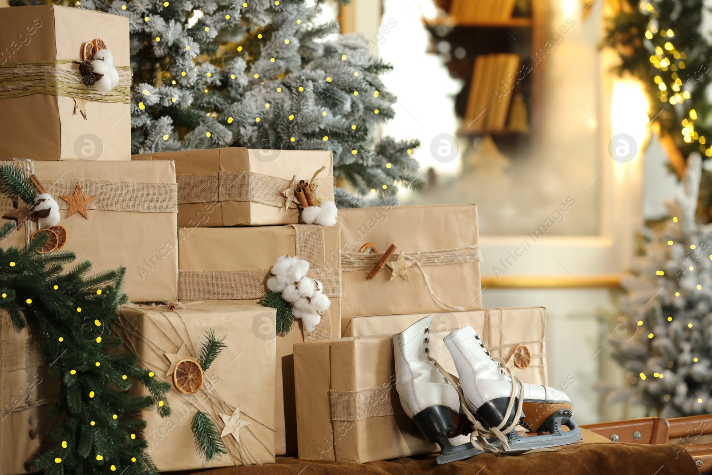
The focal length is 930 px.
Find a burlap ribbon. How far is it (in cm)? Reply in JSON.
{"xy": [259, 277], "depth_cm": 207.5}
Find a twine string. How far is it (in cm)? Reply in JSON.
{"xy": [419, 261], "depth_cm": 227.1}
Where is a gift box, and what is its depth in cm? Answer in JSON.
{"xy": [247, 280], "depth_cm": 207.3}
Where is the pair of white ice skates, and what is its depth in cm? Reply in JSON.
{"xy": [475, 398], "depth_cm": 186.0}
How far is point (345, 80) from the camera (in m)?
2.442
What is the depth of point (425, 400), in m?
1.881
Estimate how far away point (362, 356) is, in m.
1.938
